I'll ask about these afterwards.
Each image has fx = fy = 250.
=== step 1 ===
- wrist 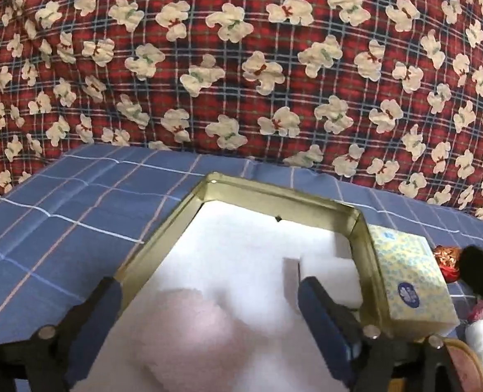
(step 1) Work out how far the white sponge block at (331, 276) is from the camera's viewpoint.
roughly 208 millimeters
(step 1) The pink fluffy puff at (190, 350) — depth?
roughly 128 millimeters
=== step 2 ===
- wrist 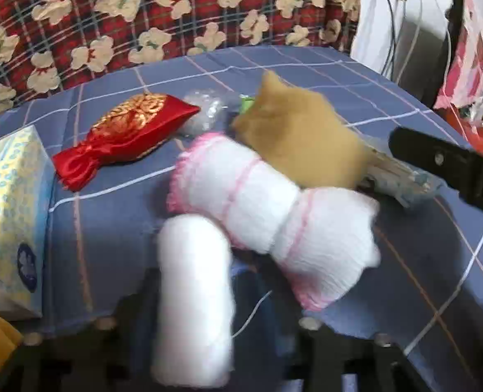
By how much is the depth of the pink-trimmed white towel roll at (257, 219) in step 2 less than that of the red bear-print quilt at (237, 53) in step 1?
268 millimeters
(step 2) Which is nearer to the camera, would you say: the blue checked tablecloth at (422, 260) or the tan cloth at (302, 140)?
the tan cloth
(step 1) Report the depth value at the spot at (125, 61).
roughly 384 millimeters
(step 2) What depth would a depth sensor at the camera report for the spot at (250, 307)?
roughly 117 millimeters
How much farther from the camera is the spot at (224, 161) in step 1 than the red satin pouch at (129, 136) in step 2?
302 millimeters
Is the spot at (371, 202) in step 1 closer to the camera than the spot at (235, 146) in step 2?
no
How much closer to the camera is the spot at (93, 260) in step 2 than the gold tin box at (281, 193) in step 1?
184 millimeters
